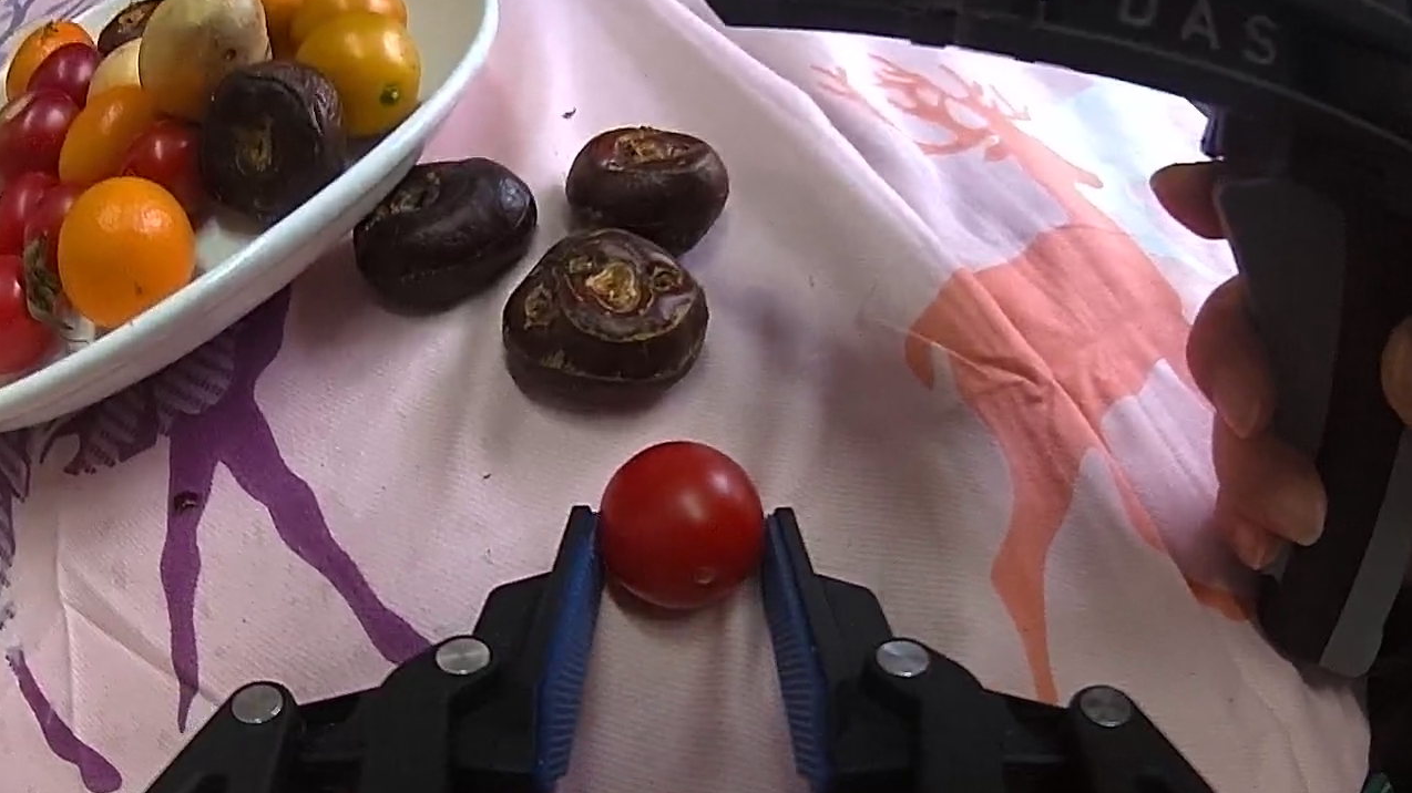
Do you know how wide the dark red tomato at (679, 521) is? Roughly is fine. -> Approx. 28 mm
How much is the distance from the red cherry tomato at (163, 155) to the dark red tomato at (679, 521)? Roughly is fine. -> Approx. 154 mm
